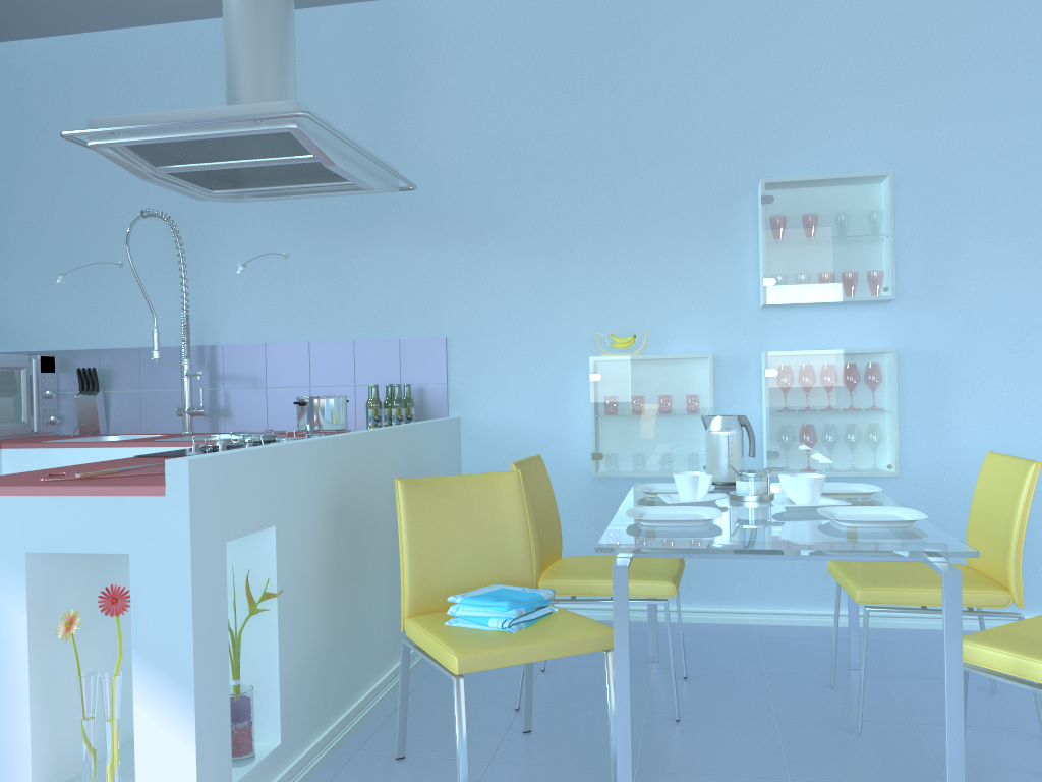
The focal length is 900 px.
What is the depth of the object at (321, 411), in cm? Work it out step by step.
Edges: (296, 413), (347, 413)
Actual size ≈ 15.9 cm
Size in pixels = 347 - 296 = 51 px
Depth = focal length × actual size / size in pixels = 900 × 15.9 / 51 = 280.6 cm
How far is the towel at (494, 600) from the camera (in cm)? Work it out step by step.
Edges: (453, 594), (550, 603)
Actual size ≈ 22.8 cm
Size in pixels = √((550 - 453)² + (603 - 594)²) = 97 px
Depth = focal length × actual size / size in pixels = 900 × 22.8 / 97 = 211.5 cm
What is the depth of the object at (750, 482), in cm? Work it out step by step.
Edges: (735, 483), (769, 483)
Actual size ≈ 9.5 cm
Size in pixels = 769 - 735 = 34 px
Depth = focal length × actual size / size in pixels = 900 × 9.5 / 34 = 251.5 cm
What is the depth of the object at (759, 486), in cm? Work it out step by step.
Edges: (735, 486), (779, 487)
Actual size ≈ 12.3 cm
Size in pixels = √((779 - 735)² + (487 - 486)²) = 44 px
Depth = focal length × actual size / size in pixels = 900 × 12.3 / 44 = 251.6 cm
